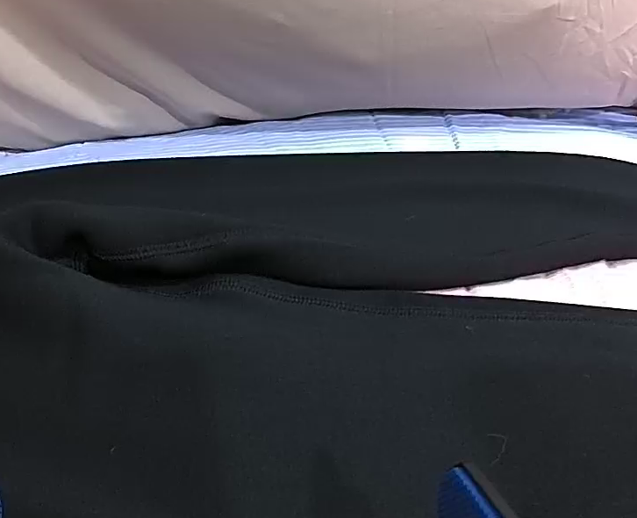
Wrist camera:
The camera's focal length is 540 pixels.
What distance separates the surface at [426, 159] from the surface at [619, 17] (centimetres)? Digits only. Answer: 26.2
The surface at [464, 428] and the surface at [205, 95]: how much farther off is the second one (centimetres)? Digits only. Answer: 27.0
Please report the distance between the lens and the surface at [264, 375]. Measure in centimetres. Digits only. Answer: 20.7
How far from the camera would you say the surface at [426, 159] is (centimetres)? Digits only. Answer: 40.8
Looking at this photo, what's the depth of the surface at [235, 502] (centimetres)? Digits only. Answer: 15.9
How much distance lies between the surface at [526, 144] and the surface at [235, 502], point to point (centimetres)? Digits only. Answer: 44.2
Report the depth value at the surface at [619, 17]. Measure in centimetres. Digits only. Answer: 42.1
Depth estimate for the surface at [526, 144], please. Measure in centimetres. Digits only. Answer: 48.7
